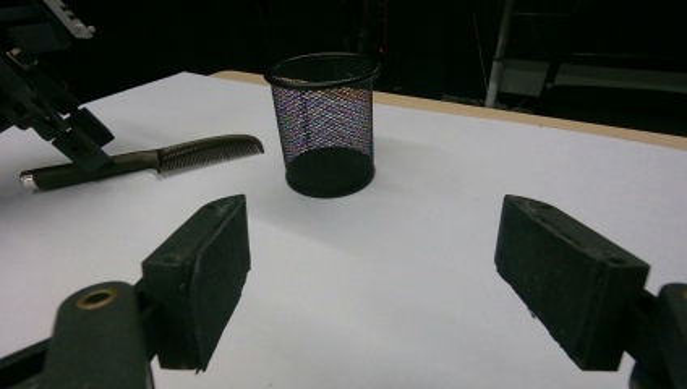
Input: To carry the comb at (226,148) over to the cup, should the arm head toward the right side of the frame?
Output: yes
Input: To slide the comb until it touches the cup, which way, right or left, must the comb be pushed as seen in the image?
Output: right
